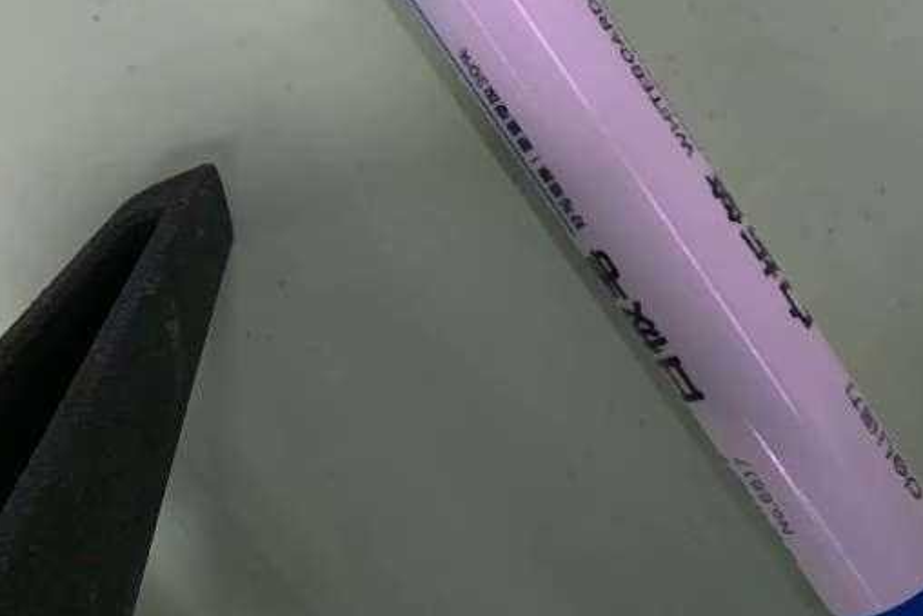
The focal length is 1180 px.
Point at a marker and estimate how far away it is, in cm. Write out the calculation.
Location: (604, 162)
Endpoints: (636, 335), (766, 249)
Span in the image = √((766 − 636)² + (335 − 249)²) = 156 px
True span ≈ 1.6 cm
Distance = focal length × true span ÷ span in the image = 1180 × 1.6 ÷ 156 = 12.1 cm
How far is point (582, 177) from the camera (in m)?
0.115
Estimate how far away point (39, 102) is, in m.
0.125
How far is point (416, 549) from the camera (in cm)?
13.1
